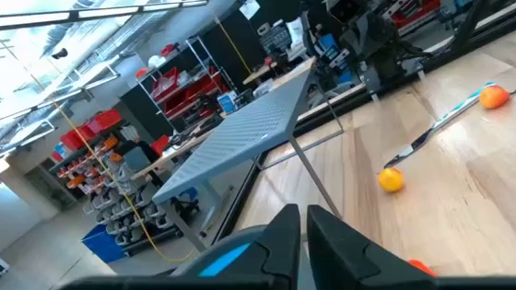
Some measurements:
how wide the orange fruit at (389, 176) is?

0.027 m

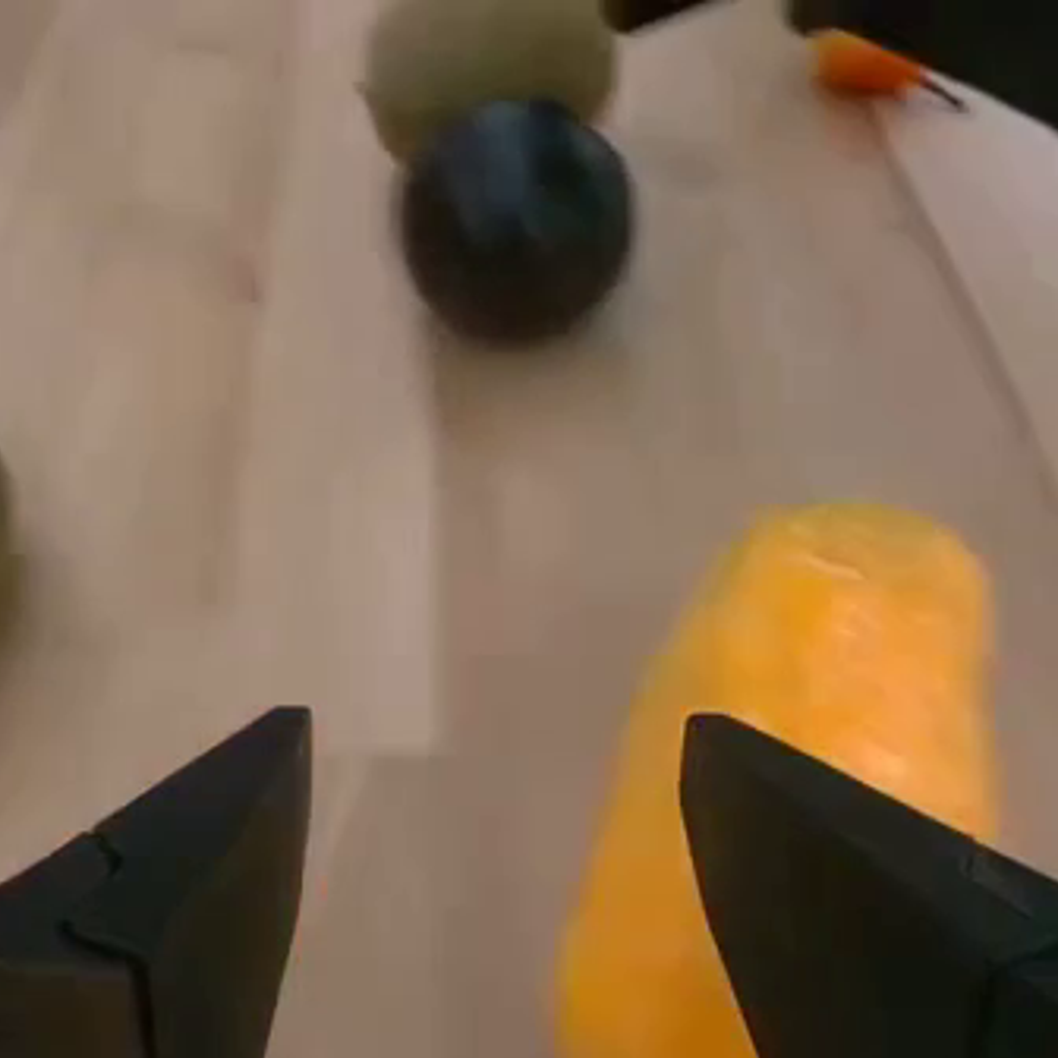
how wide the blackish round fruit at (514, 193) is?

0.054 m

